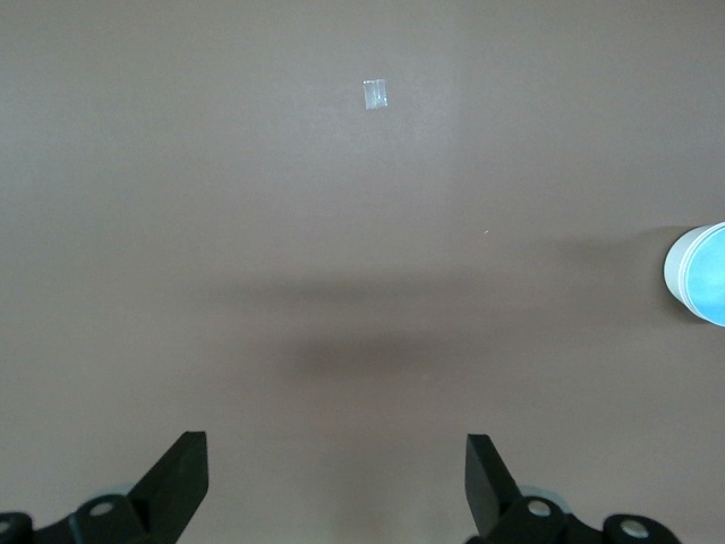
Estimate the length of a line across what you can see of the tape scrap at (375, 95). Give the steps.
Physical size ≈ 3.2 cm
Edge pixels: (374, 79), (377, 108)
Apparent size = √((377 - 374)² + (108 - 79)²) = 29 px
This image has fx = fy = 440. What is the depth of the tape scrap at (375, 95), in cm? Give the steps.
Depth = focal length × physical size / apparent size = 440 × 3.2 / 29 = 48.6 cm
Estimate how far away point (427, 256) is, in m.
0.528
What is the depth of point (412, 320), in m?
0.545
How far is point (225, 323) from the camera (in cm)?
54.6
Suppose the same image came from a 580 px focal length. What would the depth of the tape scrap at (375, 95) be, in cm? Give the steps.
Depth = focal length × physical size / apparent size = 580 × 3.2 / 29 = 64.0 cm
